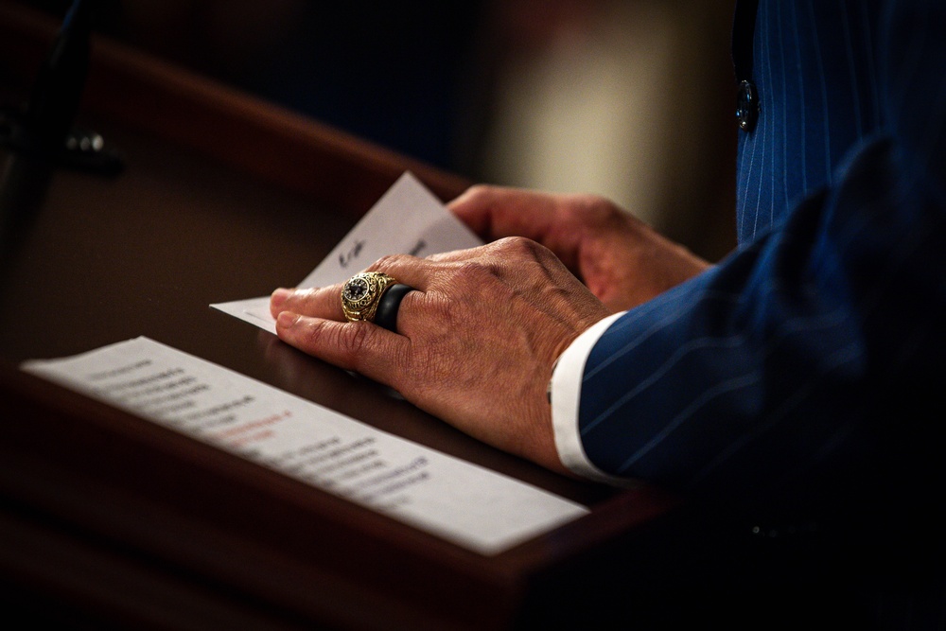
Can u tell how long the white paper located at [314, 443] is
About 10.0 inches.
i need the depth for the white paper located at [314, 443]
About 28.2 inches.
